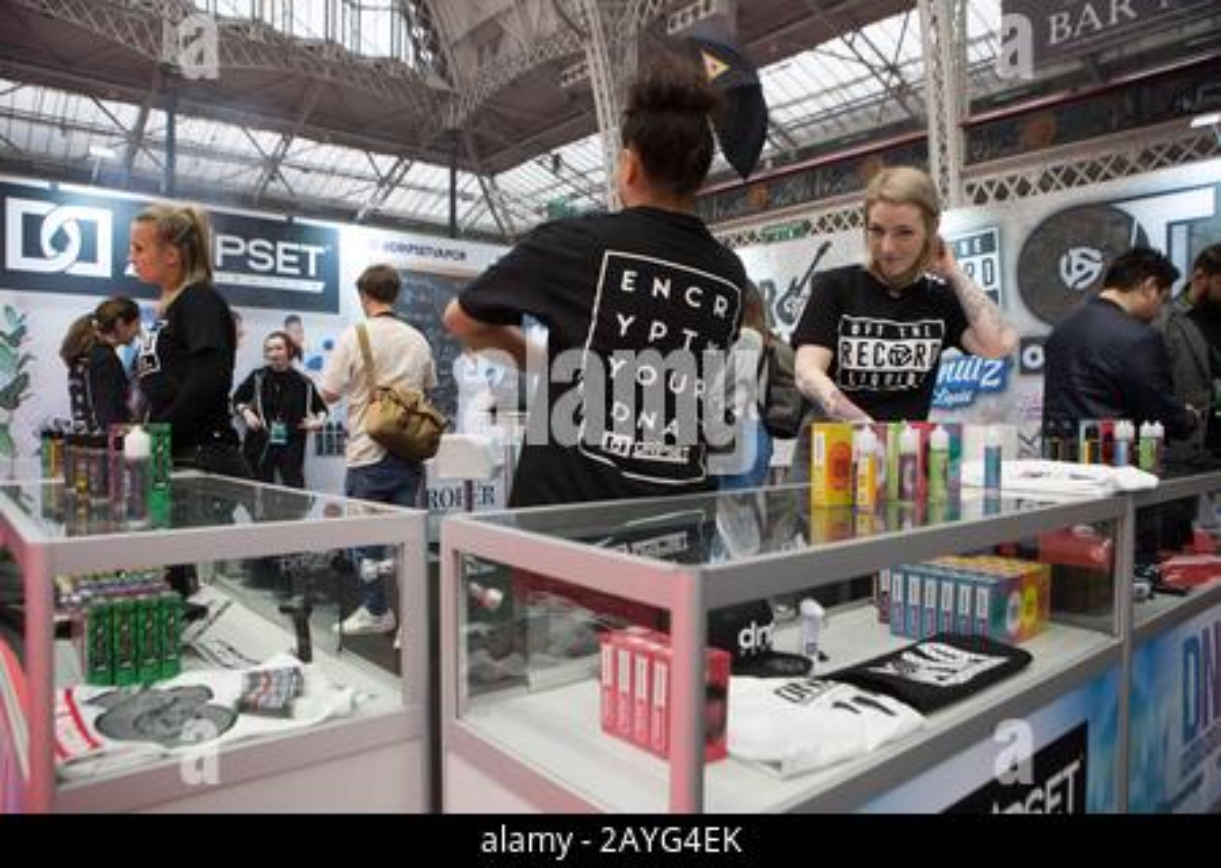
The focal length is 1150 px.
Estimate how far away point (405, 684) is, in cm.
168.9
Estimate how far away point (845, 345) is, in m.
2.507
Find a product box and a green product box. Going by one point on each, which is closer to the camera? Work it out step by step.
Product box: at (652, 693), depth ≈ 150.5 cm
Green product box: at (169, 636), depth ≈ 185.8 cm
Compare the depths: 150.5 < 185.8
Closer: product box
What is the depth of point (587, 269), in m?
1.826
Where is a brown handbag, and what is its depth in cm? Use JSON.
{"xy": [400, 413], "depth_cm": 377.6}
